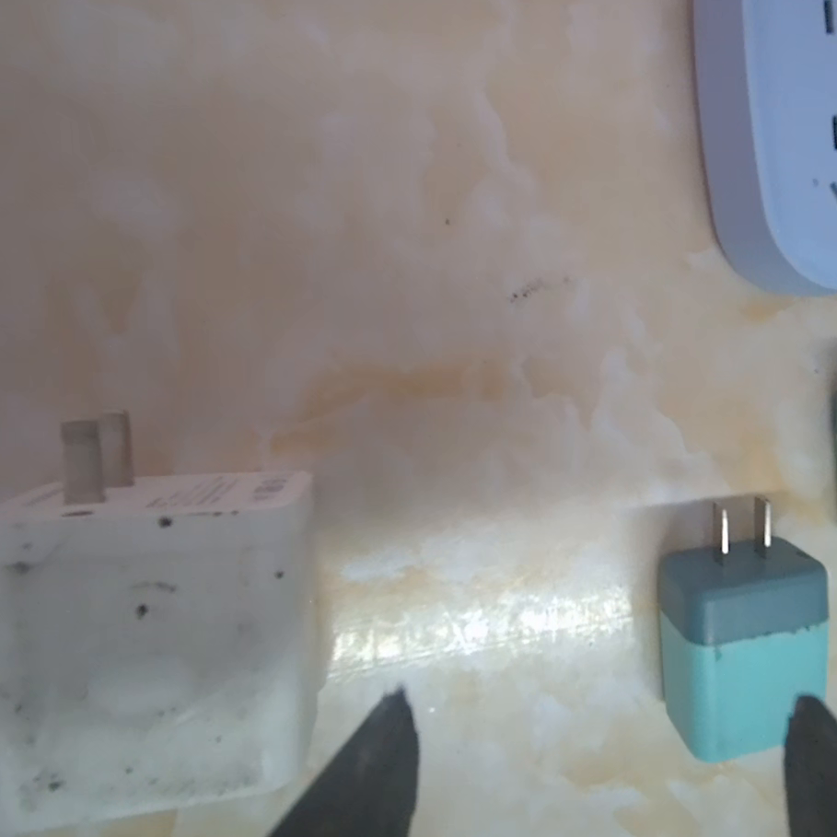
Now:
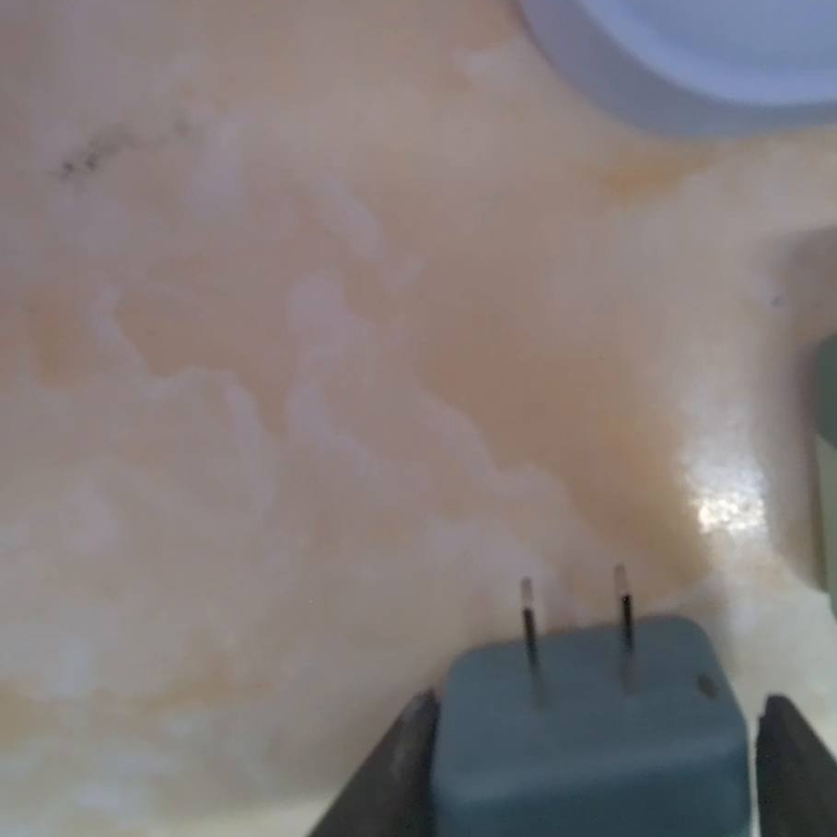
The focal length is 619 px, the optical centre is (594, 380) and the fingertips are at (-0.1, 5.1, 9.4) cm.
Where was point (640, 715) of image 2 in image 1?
[774, 566]
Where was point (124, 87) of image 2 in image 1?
[544, 262]
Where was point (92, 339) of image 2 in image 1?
[509, 378]
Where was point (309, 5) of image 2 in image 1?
[627, 230]
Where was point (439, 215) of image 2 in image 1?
[671, 325]
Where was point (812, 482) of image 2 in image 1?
[835, 463]
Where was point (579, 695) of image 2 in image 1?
[739, 561]
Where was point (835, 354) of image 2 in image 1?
out of view
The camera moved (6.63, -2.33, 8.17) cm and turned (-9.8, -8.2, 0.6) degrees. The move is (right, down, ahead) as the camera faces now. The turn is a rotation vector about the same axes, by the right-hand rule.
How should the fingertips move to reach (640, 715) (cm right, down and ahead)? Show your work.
Match in image 1: (774, 566)
Lens distortion: small
With the camera's turn undone = (774, 566) rotated by (9.8, 8.2, -0.6) degrees = (868, 459)
Shift in y = 459 − 715 = -256 px
Pixels from centre = 459 − 380 = 79 px
Depth = (focal length × move down − pixels from centre × move ahead) / shift = (619 × (-2.33) − 79 × 8.17) / (-256) = (-1442.27 − 645.43) / (-256) = -2087.7 / (-256) = 8.2 cm
Right of the camera ≈ 0.6 cm
Down from the camera ≈ 4.1 cm
Offset = (right, down, depth) − fingertips = (0.6, 4.1, 8.2) − (-0.1, 5.1, 9.4) = (0.7, -1.0, -1.2) cm
Is that point where the fingertips would close? maybe
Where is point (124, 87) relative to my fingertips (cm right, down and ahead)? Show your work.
Match in image 1: (544, 262)
Lens distortion: small
With the camera's turn undone = (544, 262) rotated by (9.8, 8.2, -0.6) degrees = (631, 148)
Shift in x = 631 − 124 = 507 px
Pixels from centre = 631 − 594 = 37 px
Depth = (focal length × move right − pixels from centre × move ahead) / shift = (619 × 6.63 − 37 × 8.17) / 507 = (4103.97 − 302.29) / 507 = 3801.68 / 507 = 7.5 cm
Right of the camera ≈ -5.7 cm
Down from the camera ≈ -3.3 cm
Offset = (right, down, depth) − fingertips = (-5.7, -3.3, 7.5) − (-0.1, 5.1, 9.4) = (-5.6, -8.4, -1.9) cm
Is that point where the fingertips would close? no
